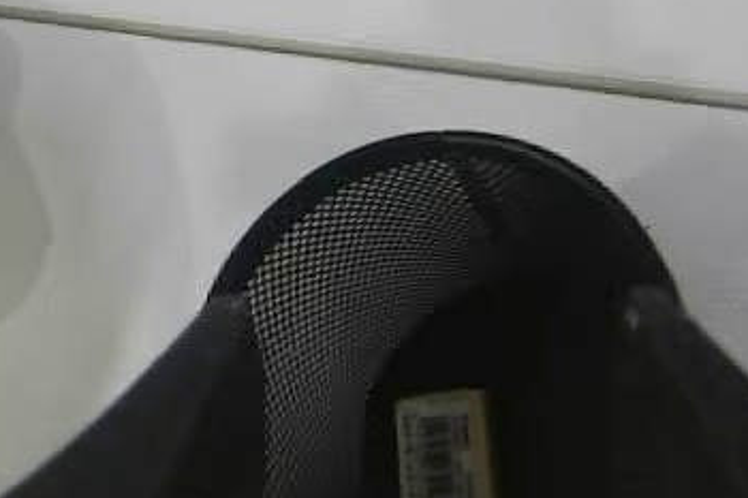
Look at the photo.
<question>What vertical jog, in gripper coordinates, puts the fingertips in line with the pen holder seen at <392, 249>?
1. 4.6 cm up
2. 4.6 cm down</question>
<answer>2. 4.6 cm down</answer>
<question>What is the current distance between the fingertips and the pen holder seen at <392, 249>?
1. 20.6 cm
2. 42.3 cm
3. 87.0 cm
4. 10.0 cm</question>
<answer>4. 10.0 cm</answer>
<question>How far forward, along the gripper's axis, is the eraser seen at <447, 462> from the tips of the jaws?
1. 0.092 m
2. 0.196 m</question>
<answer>1. 0.092 m</answer>
